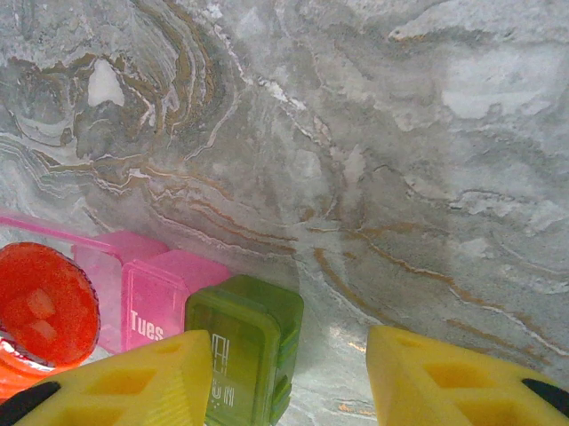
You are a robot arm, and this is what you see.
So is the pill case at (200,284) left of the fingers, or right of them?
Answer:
Left.
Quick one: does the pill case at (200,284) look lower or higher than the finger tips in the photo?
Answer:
Higher.
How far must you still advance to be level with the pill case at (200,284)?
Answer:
1.4 centimeters.
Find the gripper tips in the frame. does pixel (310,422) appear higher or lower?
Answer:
Lower.
